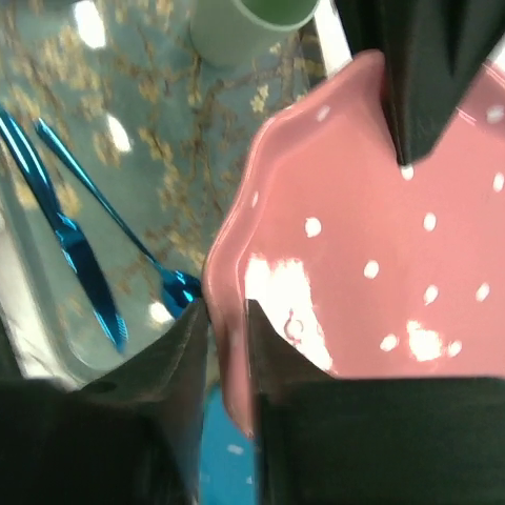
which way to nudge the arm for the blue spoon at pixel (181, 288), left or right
Left.
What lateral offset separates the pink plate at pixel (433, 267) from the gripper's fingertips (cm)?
9 centimeters to the right.
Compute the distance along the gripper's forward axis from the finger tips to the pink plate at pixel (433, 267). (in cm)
Approx. 4 centimeters.
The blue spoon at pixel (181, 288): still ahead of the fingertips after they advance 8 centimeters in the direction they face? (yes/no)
Yes.
